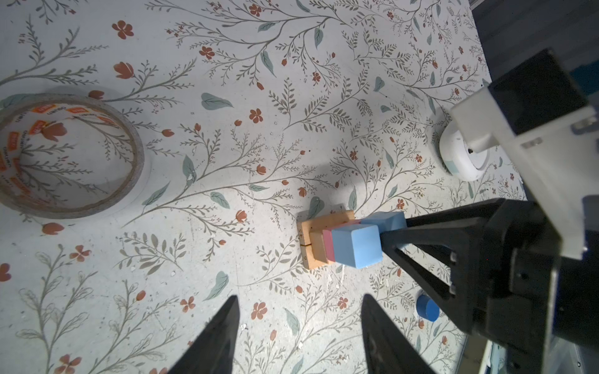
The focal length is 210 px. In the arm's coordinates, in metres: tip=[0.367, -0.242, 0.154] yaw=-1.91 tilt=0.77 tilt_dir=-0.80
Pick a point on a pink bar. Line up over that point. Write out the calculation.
Pink bar: at (327, 237)
Spot straight below the gripper: (244, 267)
Error right in the image ~ 0.068 m
Error up in the image ~ 0.028 m
Image right, in the arm's axes = (cos(yaw), sin(yaw)) = (cos(-1.91), sin(-1.91)) = (-0.333, -0.943)
Image up, in the arm's axes = (-sin(yaw), cos(yaw)) = (0.943, -0.333)
Move = error right * image right + error up * image up = 0.068 * (-0.333, -0.943) + 0.028 * (0.943, -0.333) = (0.004, -0.073) m
Target = tip + move = (0.367, -0.242) + (0.004, -0.073) = (0.371, -0.315) m
Length of the move = sqrt(0.004**2 + (-0.073)**2) = 0.073 m
Lined up before moving (within 0.02 m)? 0.073 >= 0.02, so no
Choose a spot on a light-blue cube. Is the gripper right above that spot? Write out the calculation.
Light-blue cube: at (356, 239)
Spot straight below the gripper: (244, 267)
Error right in the image ~ 0.074 m
Error up in the image ~ 0.026 m
Image right, in the arm's axes = (cos(yaw), sin(yaw)) = (cos(-1.91), sin(-1.91)) = (-0.333, -0.943)
Image up, in the arm's axes = (-sin(yaw), cos(yaw)) = (0.943, -0.333)
Move = error right * image right + error up * image up = 0.074 * (-0.333, -0.943) + 0.026 * (0.943, -0.333) = (0.000, -0.078) m
Target = tip + move = (0.367, -0.242) + (0.000, -0.078) = (0.367, -0.320) m
Length of the move = sqrt(0.000**2 + (-0.078)**2) = 0.078 m
Lined up (within 0.02 m)? 0.078 >= 0.02, so no
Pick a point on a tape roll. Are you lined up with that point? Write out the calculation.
Tape roll: at (75, 166)
Spot straight below the gripper: (244, 267)
Error right in the image ~ -0.143 m
Error up in the image ~ 0.083 m
Image right, in the arm's axes = (cos(yaw), sin(yaw)) = (cos(-1.91), sin(-1.91)) = (-0.333, -0.943)
Image up, in the arm's axes = (-sin(yaw), cos(yaw)) = (0.943, -0.333)
Move = error right * image right + error up * image up = -0.143 * (-0.333, -0.943) + 0.083 * (0.943, -0.333) = (0.126, 0.107) m
Target = tip + move = (0.367, -0.242) + (0.126, 0.107) = (0.493, -0.135) m
Length of the move = sqrt(0.126**2 + 0.107**2) = 0.165 m
Lined up (within 0.02 m)? 0.165 >= 0.02, so no
